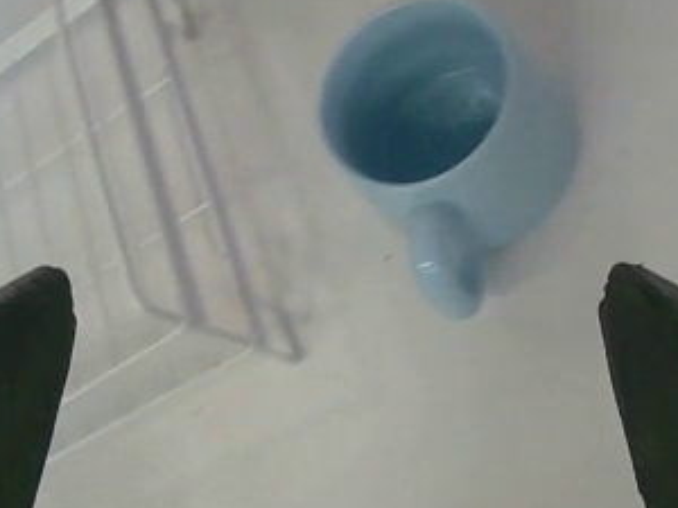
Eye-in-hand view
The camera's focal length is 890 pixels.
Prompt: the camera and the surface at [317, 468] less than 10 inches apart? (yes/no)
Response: no

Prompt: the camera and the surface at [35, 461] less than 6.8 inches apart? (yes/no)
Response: yes

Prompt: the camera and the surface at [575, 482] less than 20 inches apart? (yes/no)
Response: yes

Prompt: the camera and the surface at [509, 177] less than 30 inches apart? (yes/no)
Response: yes

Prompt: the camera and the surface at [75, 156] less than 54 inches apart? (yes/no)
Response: yes

